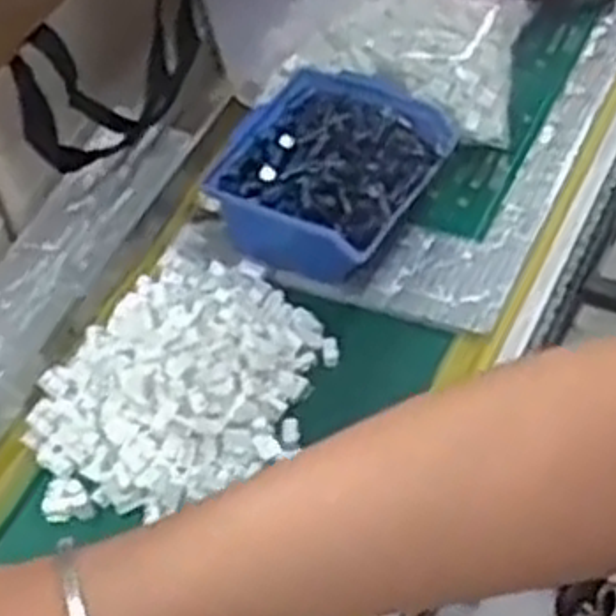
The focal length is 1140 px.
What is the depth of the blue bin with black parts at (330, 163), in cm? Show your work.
Edges: (384, 81), (257, 262)
True size ≈ 11.5 cm
Size in pixels = √((384 - 257)² + (262 - 81)²) = 221 px
Distance = focal length · true size / size in pixels = 1140 · 11.5 / 221 = 59.3 cm
